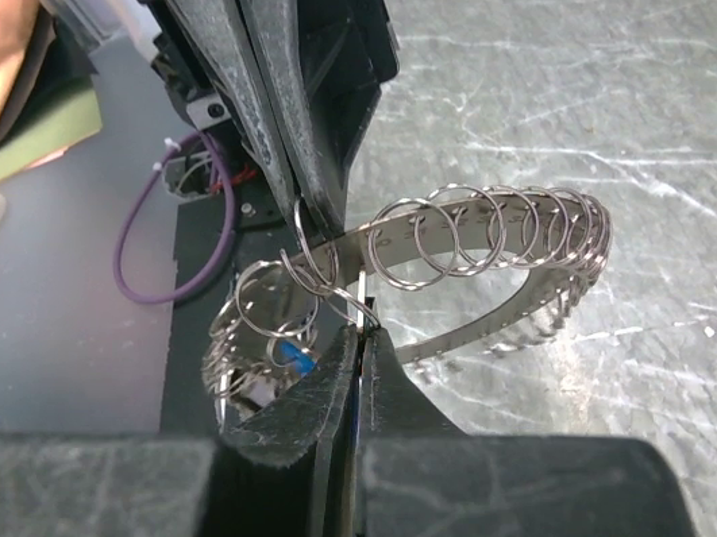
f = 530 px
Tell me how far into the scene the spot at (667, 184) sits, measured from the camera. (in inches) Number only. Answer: 16
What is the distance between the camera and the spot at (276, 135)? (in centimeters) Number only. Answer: 13
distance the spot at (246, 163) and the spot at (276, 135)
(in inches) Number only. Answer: 16
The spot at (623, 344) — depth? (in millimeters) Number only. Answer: 360
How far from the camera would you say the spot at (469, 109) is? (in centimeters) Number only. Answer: 50
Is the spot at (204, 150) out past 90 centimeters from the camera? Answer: No.
